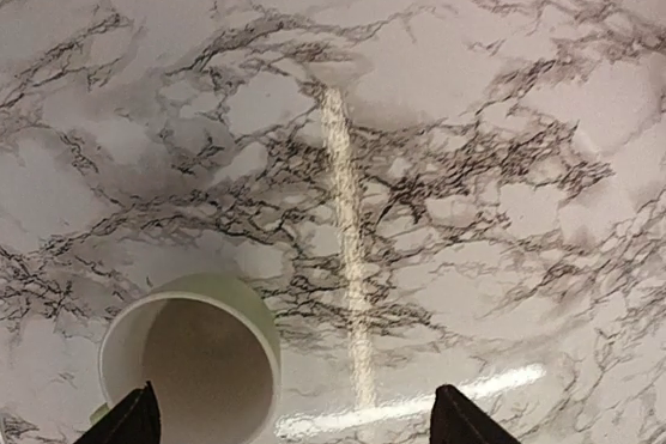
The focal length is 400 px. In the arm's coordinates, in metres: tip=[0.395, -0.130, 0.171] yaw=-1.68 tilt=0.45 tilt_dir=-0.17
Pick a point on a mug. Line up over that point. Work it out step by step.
Mug: at (201, 338)
Going straight down, the gripper lands at: (288, 289)
Error right in the image ≈ -0.057 m
Error up in the image ≈ -0.031 m
Image right, in the arm's axes = (cos(yaw), sin(yaw)) = (cos(-1.68), sin(-1.68)) = (-0.109, -0.994)
Image up, in the arm's axes = (-sin(yaw), cos(yaw)) = (0.994, -0.109)
Move = error right · image right + error up · image up = -0.057 · (-0.109, -0.994) + (-0.031) · (0.994, -0.109) = (-0.025, 0.060) m
New position = tip + move = (0.395, -0.130) + (-0.025, 0.060) = (0.370, -0.070) m
Length of the move = √((-0.025)² + 0.060²) = 0.065 m
Lined up already (within 0.02 m)? 0.065 ≥ 0.02, so no
